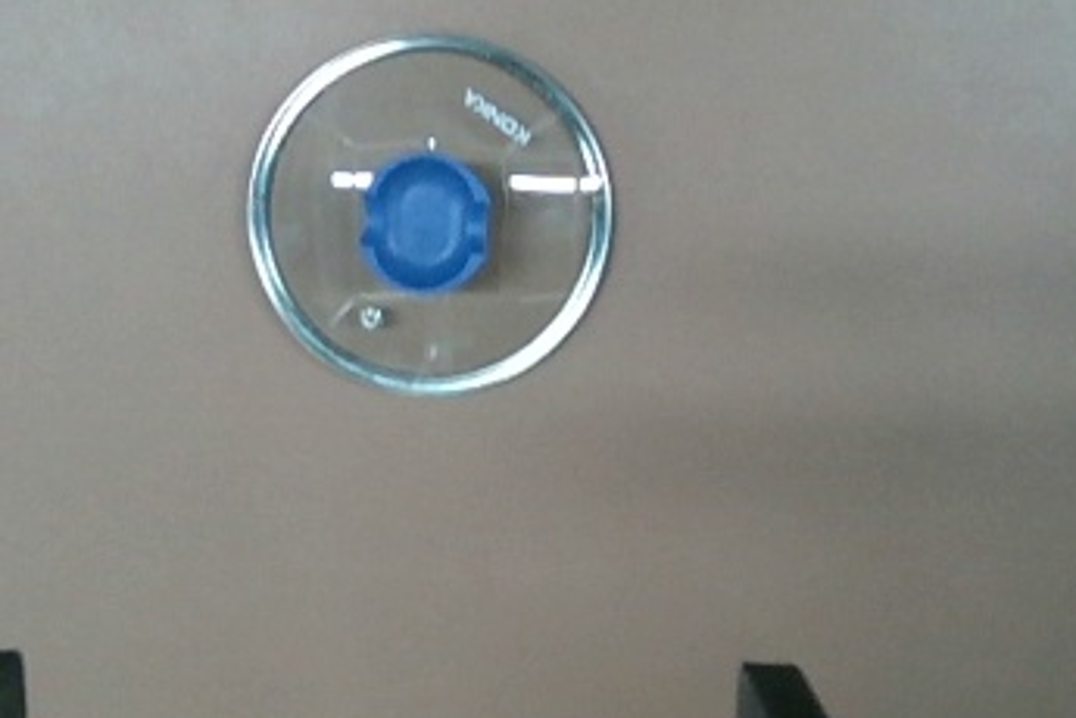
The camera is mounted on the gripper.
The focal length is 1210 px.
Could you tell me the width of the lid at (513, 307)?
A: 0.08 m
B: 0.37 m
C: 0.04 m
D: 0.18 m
D
